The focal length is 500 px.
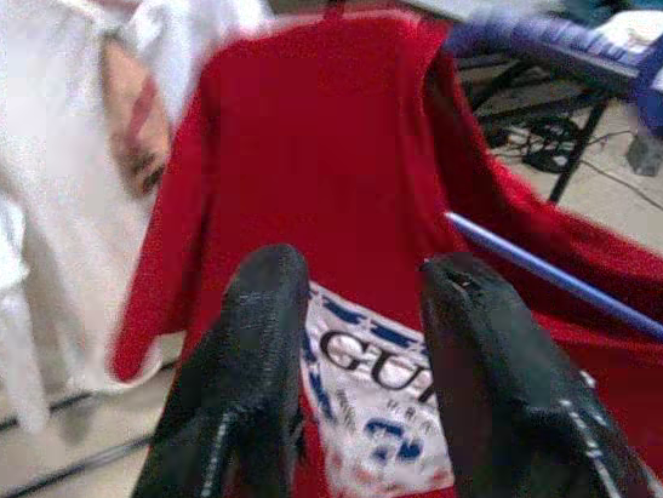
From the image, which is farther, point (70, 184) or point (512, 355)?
point (70, 184)

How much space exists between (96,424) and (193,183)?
77.2 cm

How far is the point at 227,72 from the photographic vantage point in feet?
0.812

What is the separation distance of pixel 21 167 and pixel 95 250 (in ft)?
0.399

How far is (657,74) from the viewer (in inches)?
6.06

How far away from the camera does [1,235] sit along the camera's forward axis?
46.7 centimetres

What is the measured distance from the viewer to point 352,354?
296mm

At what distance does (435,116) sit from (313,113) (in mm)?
56

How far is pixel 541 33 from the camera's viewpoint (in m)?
0.172

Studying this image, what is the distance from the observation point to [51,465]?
841 millimetres

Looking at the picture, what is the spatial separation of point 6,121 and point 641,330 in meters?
0.552

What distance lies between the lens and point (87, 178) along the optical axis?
518 mm

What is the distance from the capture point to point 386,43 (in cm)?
19.3

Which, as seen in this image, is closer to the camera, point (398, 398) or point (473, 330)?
point (473, 330)

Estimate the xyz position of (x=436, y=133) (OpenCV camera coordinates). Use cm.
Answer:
(4.3, -4.7, 20.1)

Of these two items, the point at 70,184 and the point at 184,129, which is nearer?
the point at 184,129

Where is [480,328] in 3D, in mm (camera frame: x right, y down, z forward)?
(21, 11, 69)

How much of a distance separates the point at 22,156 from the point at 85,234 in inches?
4.21

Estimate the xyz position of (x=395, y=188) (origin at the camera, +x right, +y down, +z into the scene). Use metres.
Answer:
(0.027, -0.026, 0.212)

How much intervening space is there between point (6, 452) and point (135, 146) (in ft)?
2.287

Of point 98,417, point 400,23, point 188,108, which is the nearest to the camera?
point 400,23

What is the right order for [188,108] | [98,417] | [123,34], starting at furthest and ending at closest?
1. [98,417]
2. [123,34]
3. [188,108]

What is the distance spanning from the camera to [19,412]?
655mm
